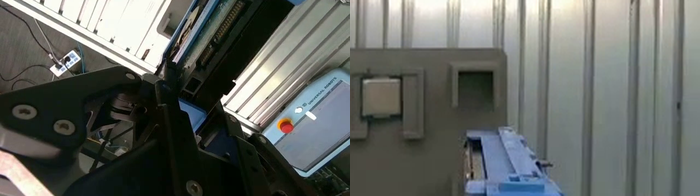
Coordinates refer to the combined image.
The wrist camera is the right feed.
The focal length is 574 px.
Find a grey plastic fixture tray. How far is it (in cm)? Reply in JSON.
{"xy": [382, 189], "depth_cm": 48.6}
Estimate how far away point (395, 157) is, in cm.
48.6
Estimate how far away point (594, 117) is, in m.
0.503
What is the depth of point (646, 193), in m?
0.503
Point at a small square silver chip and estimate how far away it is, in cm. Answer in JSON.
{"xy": [382, 97], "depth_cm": 47.9}
